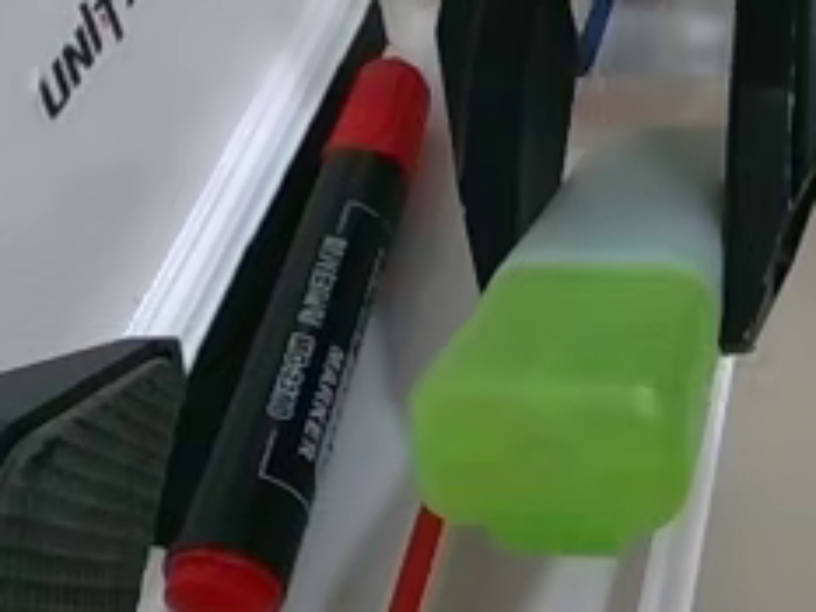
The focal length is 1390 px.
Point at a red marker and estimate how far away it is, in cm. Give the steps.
Position in the image: (302, 358)
Opposite edges: (257, 331), (354, 361)
Size in the image = sqrt((354 - 257)^2 + (361 - 331)^2) = 102 px
True size: about 1.6 cm
Depth = focal length * true size / size in the image = 1390 * 1.6 / 102 = 21.8 cm
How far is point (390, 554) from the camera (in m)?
0.201
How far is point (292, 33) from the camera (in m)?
0.264
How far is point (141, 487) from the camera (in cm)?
9.4
